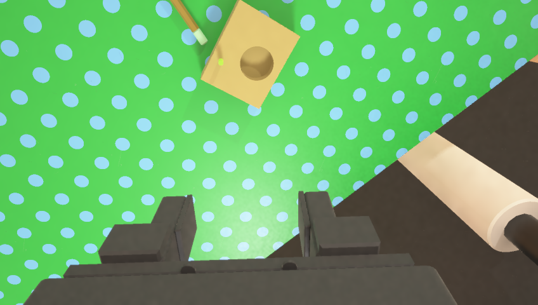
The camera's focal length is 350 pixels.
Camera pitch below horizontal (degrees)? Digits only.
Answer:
64
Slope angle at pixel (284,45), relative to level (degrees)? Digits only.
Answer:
0
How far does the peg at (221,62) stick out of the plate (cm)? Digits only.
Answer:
1
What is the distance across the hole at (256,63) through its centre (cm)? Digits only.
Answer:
3
